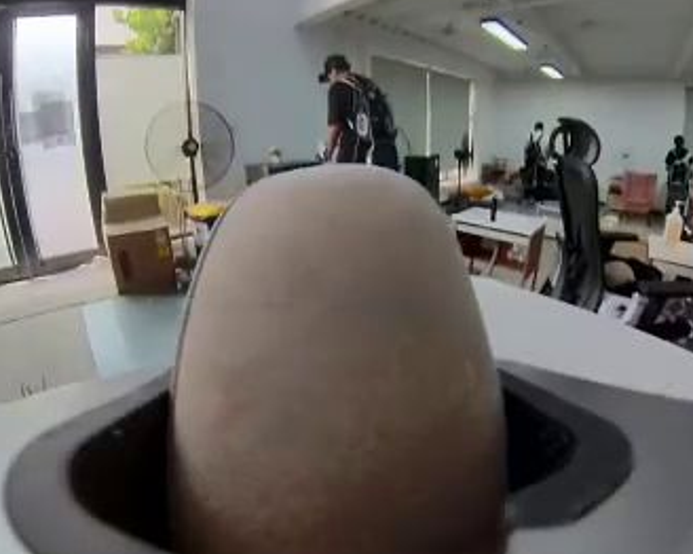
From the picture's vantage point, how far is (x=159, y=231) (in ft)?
7.055

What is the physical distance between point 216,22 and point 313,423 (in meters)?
3.408

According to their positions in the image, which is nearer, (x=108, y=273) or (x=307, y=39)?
(x=108, y=273)

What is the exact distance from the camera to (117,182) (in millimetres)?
2415

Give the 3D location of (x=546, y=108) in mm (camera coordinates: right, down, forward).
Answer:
(3740, -2915, 4800)

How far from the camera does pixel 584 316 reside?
561 mm

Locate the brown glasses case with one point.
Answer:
(332,413)

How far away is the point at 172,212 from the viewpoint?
97.75 inches

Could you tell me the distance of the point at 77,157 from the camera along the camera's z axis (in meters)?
2.110

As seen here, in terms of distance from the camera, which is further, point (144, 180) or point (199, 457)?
point (144, 180)

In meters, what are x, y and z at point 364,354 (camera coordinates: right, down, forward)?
(0.004, 0.017, 0.071)

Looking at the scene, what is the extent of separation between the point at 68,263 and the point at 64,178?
2.537 ft

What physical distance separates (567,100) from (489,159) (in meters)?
1.932

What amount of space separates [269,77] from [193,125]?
3.098 feet

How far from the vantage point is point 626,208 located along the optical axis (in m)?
4.381

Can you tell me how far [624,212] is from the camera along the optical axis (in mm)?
4386

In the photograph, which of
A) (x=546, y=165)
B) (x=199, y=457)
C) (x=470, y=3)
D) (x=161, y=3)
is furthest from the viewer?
(x=546, y=165)

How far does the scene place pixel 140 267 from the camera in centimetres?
214.5
